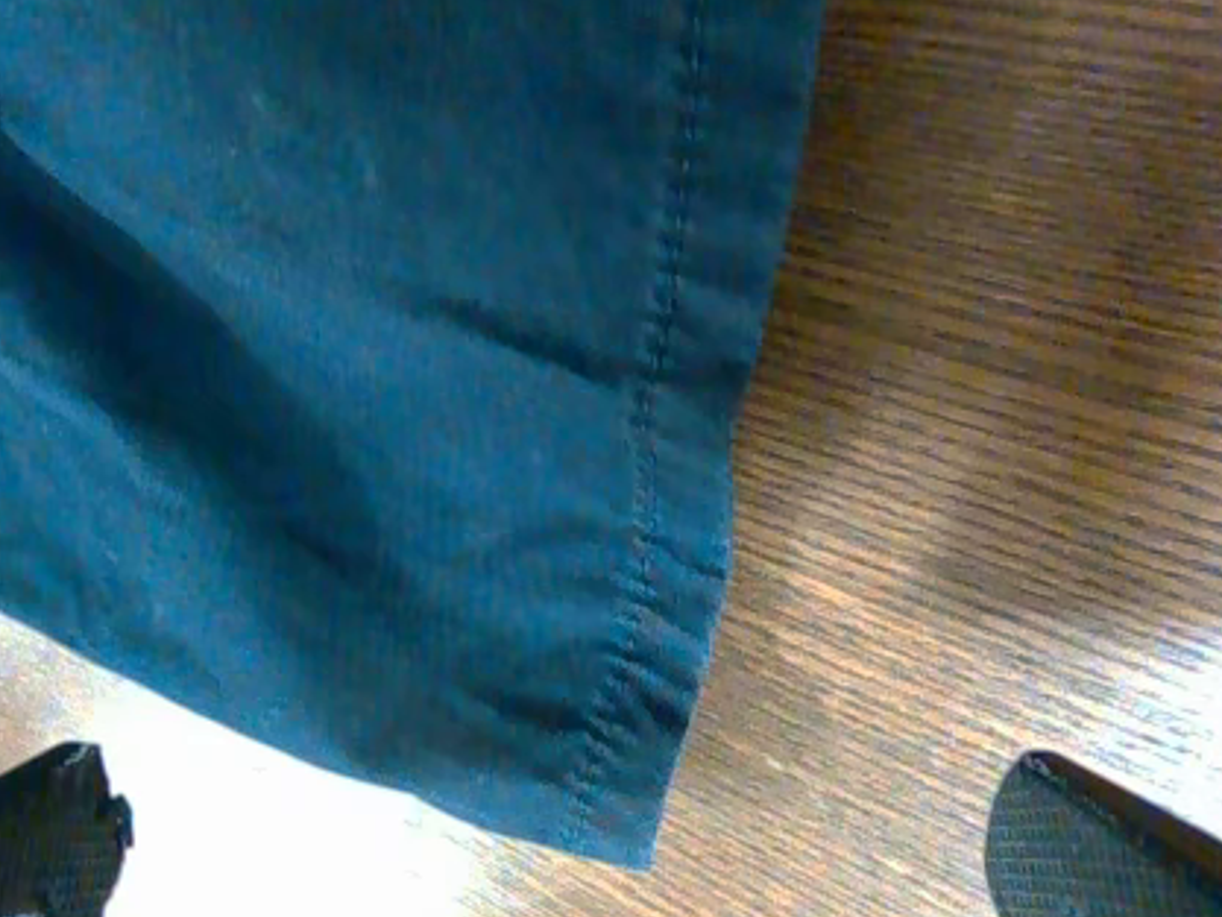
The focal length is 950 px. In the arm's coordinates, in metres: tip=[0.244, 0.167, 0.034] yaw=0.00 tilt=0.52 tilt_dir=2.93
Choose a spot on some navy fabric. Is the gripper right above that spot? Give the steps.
Navy fabric: pixel (200, 247)
Spot straight below the gripper: (708, 617)
Error right in the image: about -0.080 m
Error up in the image: about 0.046 m
Image right, in the arm's axes = (cos(yaw), sin(yaw)) = (cos(0.00), sin(0.00)) = (1.000, 0.000)
Image up, in the arm's axes = (-sin(yaw), cos(yaw)) = (0.000, 1.000)
Move = error right * image right + error up * image up = -0.080 * (1.000, 0.000) + 0.046 * (0.000, 1.000) = (-0.080, 0.046) m
Goal = tip + move = (0.244, 0.167) + (-0.080, 0.046) = (0.164, 0.213) m
Distance to move = sqrt((-0.080)^2 + 0.046^2) = 0.092 m
Lined up (within 0.02 m)? 0.092 >= 0.02, so no
